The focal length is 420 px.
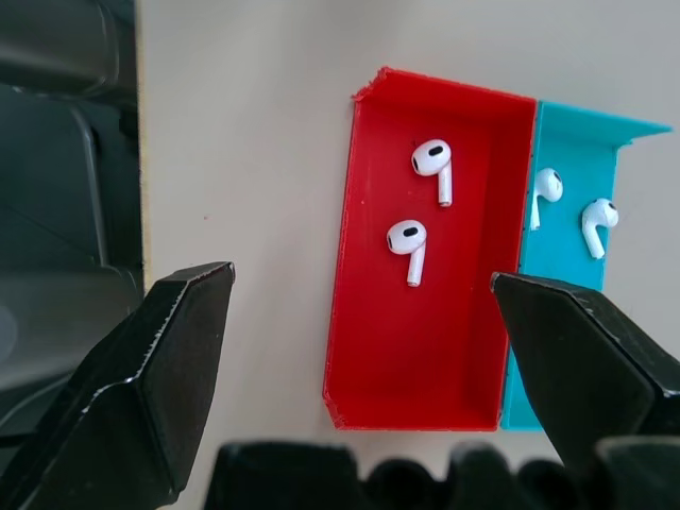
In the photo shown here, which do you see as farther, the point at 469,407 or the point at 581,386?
the point at 469,407

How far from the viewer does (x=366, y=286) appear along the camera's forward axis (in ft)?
0.659

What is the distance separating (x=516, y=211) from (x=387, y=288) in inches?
2.70

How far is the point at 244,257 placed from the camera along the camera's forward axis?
0.189 m

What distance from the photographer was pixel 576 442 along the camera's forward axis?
74 mm

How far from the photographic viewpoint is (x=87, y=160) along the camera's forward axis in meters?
0.805

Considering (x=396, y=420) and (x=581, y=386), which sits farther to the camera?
(x=396, y=420)

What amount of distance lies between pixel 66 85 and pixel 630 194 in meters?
0.424

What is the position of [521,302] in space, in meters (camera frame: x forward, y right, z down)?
(0.090, 0.040, 0.010)

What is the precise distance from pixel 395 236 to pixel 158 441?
148mm

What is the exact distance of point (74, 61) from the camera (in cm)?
34.5

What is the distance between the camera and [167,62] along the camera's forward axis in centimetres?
18.0

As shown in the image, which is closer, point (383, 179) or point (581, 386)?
point (581, 386)

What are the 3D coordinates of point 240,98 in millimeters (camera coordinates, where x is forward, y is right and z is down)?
(187, -42, -70)

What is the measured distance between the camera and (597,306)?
2.79 inches

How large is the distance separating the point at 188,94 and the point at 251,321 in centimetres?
10.4

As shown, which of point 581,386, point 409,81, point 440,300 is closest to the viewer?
point 581,386

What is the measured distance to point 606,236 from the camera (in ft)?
0.745

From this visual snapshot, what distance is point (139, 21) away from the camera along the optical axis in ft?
0.578

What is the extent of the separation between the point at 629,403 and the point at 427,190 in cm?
15.3

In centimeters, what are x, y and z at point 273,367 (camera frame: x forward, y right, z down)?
(19.3, -2.8, 5.2)

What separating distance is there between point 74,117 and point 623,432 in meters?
0.956

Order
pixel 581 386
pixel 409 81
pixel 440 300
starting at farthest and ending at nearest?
pixel 440 300 → pixel 409 81 → pixel 581 386
